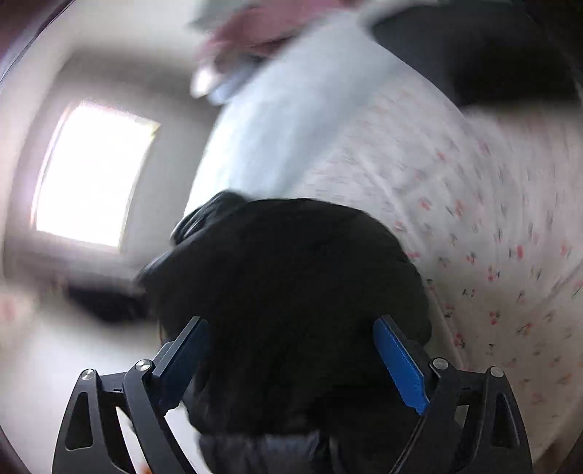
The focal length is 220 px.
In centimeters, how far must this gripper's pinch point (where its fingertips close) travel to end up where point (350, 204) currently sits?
24.6

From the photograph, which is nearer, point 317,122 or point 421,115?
point 421,115

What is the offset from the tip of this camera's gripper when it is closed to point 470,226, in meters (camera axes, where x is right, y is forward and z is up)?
(0.197, 0.061, 0.067)

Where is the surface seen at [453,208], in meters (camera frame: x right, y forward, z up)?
(0.189, 0.208, 0.054)

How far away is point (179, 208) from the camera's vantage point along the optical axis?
2091 mm

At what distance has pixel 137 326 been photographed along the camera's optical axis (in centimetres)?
169.9

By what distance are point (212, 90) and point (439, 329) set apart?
1691mm

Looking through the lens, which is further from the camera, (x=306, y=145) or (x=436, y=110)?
(x=306, y=145)

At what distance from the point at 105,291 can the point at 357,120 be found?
2.22 m

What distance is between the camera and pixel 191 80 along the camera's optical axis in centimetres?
169.6

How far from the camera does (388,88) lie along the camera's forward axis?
294 mm

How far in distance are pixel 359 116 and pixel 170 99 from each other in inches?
92.10

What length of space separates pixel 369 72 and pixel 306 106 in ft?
0.63

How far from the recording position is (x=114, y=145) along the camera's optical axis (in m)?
1.56

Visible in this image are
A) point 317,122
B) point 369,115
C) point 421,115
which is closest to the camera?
point 421,115

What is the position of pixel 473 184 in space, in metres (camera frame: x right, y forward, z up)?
(0.212, 0.189, 0.081)

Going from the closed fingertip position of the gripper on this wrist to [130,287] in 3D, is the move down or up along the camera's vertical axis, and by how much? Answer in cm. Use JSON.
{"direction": "down", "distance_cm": 26.1}

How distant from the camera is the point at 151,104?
1595 mm

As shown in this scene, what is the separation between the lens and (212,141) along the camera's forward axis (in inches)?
45.10

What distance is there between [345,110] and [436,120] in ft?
0.65

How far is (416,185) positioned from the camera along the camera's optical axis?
25.0 centimetres

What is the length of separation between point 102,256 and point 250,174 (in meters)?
1.96

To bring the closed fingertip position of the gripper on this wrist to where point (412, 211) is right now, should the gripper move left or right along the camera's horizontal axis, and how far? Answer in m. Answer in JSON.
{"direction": "right", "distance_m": 0.151}

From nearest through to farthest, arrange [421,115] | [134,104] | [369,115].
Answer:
[421,115], [369,115], [134,104]

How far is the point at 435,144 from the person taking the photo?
0.23 m

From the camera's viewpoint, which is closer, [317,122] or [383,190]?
[383,190]

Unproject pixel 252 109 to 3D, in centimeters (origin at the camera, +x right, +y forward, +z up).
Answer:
(-16.3, 76.6, 59.0)
